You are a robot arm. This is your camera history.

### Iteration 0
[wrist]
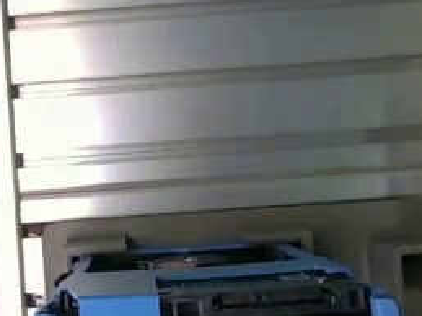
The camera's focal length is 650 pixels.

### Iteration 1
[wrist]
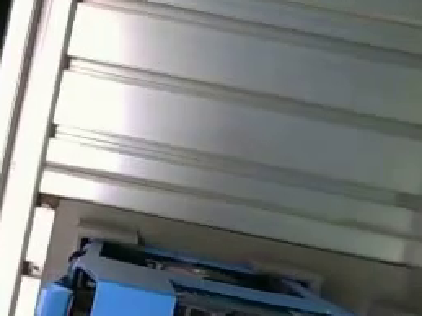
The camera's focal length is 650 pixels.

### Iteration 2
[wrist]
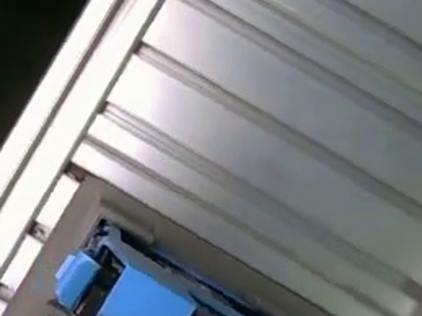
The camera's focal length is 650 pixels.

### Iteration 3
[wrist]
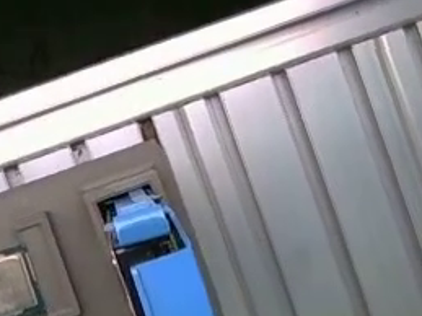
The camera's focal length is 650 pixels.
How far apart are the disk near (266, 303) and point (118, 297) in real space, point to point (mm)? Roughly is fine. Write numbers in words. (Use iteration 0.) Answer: Forty-nine millimetres.
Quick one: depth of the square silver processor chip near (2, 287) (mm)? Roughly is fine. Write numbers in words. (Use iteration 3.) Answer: Three hundred thirty-one millimetres.
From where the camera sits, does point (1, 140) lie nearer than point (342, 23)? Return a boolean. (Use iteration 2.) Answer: False
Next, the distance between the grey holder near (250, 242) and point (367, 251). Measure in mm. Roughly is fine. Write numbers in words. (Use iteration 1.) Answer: Sixty-seven millimetres.
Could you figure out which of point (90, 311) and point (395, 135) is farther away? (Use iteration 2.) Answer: Point (395, 135).
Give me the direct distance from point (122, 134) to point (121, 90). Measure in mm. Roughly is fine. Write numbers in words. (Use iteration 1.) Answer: Twenty-five millimetres.
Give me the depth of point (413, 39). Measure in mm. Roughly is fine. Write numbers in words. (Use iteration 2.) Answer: Three hundred eighty-seven millimetres.
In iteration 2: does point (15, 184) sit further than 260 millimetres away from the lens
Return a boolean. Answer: True
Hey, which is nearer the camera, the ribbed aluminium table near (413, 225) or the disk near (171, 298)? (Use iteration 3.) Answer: The disk.
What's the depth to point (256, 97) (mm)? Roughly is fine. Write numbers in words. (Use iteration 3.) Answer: Three hundred sixty-nine millimetres.
